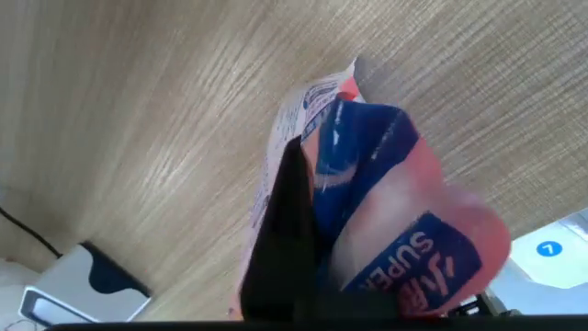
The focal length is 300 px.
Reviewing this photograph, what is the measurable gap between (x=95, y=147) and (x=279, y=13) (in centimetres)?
21.4

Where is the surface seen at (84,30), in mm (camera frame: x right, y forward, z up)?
(-153, 219, 98)

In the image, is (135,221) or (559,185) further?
(135,221)

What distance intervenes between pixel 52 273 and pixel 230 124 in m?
0.276

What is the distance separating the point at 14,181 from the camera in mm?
342

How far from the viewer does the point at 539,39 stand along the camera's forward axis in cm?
14.4

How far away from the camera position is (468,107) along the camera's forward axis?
167 mm

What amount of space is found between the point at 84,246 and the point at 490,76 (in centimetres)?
42.6

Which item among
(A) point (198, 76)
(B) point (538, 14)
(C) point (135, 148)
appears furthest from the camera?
(C) point (135, 148)

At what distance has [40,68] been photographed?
250 mm

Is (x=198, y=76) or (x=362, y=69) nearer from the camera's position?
(x=362, y=69)

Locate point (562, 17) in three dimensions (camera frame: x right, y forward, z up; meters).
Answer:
(0.124, 0.138, 0.067)

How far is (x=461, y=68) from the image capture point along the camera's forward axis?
15.9cm

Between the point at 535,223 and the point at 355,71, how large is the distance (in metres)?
0.147

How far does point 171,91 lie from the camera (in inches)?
8.65

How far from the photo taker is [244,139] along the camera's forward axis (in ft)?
0.720

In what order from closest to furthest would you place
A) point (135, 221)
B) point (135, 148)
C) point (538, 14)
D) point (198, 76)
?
point (538, 14)
point (198, 76)
point (135, 148)
point (135, 221)

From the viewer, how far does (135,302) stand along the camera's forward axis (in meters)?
0.349

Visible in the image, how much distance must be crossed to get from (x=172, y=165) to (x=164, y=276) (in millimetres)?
154

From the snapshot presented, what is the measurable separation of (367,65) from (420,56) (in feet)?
0.091

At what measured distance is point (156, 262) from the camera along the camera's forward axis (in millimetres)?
328

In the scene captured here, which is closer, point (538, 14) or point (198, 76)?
point (538, 14)

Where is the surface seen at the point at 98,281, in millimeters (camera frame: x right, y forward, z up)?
(-221, 340, -133)
